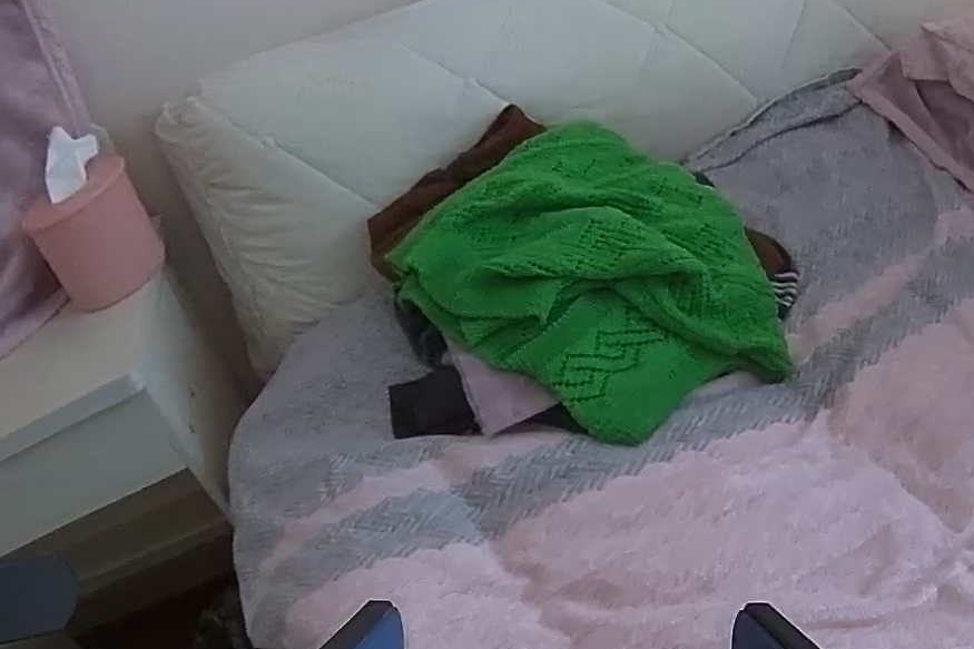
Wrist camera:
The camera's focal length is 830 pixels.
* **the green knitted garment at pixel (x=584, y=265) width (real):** 10.7 inches
